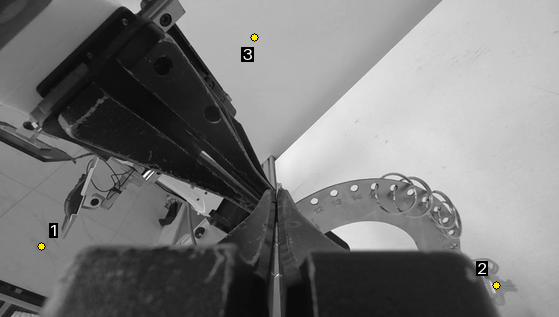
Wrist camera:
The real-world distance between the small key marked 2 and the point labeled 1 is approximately 2.931 m.
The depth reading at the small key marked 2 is 0.256 m.
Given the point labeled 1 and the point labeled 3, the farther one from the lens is the point labeled 1.
